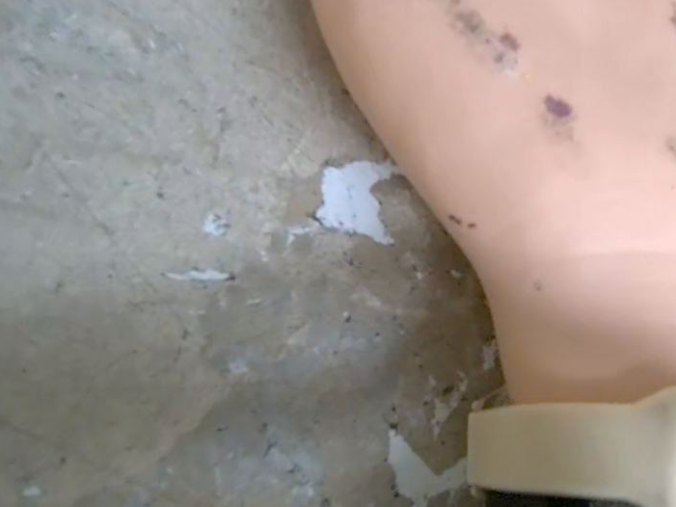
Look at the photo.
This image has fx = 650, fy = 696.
| depth of the spot at pixel (178,461) | 12.6 centimetres |
| the spot at pixel (653,442) depth | 8.9 centimetres |
| the spot at pixel (234,81) z distance from camera | 14.2 centimetres |
| distance camera to the spot at pixel (474,187) | 11.4 centimetres |
| the spot at pixel (147,218) distance to camera | 13.3 centimetres |
| depth to the spot at pixel (97,400) | 12.5 centimetres |
| camera-to-spot at pixel (117,275) distance | 13.0 centimetres |
